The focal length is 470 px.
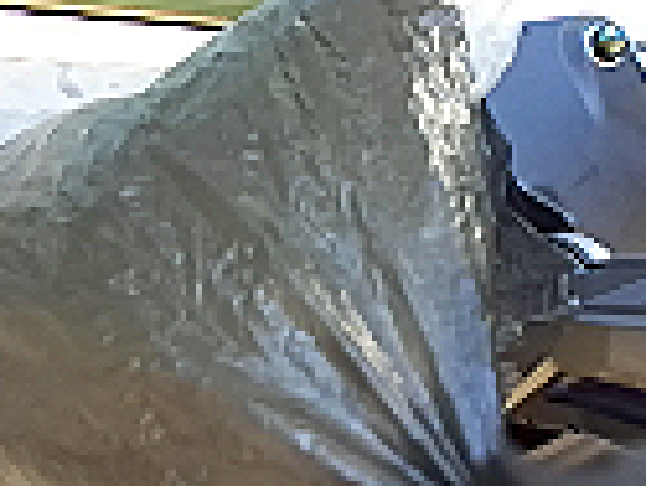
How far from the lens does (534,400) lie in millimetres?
265

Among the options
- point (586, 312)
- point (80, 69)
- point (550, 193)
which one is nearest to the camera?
point (586, 312)

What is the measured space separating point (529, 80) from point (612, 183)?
14.9 centimetres

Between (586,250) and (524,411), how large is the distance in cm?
18.3

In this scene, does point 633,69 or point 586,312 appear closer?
point 586,312

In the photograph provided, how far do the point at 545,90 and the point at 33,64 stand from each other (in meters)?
0.683

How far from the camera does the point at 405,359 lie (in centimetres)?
11.9

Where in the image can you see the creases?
(431,426)

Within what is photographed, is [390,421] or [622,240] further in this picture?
[622,240]

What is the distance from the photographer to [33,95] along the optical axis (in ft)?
2.219

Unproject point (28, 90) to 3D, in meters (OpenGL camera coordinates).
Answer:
(-0.410, 0.213, -0.676)

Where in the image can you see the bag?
(276, 235)

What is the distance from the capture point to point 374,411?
11.6 centimetres

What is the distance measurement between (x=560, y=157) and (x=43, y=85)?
0.689 meters

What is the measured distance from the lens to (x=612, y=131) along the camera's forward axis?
1.720ft

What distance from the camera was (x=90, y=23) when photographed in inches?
27.76

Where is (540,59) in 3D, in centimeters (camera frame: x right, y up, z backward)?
(24.8, 21.0, -52.4)

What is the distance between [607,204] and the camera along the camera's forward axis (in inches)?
19.94

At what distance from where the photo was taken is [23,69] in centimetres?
67.9
